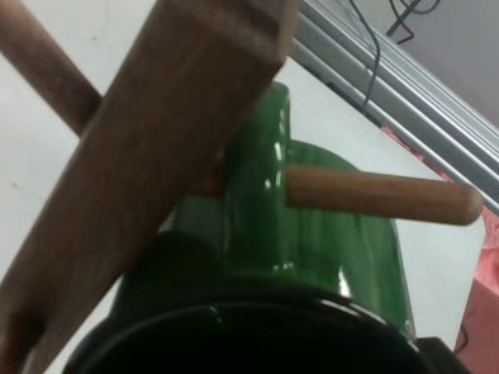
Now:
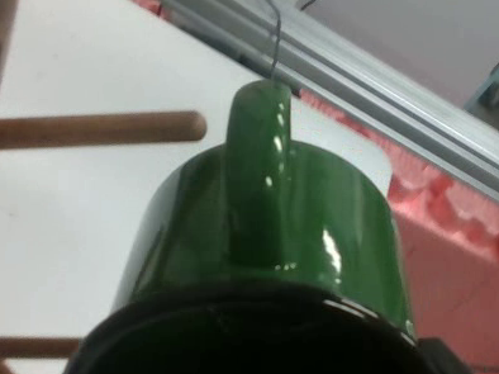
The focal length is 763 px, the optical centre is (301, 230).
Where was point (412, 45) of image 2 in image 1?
out of view
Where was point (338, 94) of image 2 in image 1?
[426, 138]
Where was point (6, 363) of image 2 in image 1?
out of view
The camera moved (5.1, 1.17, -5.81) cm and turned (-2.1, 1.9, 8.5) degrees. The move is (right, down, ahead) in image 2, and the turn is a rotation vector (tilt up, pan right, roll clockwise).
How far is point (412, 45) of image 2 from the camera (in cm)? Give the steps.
Same point in image 1: out of view, so can't triangulate
Estimated depth ≈ 111.6 cm
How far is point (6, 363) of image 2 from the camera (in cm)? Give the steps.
Same point in image 1: out of view, so can't triangulate
Estimated depth ≈ 47.0 cm
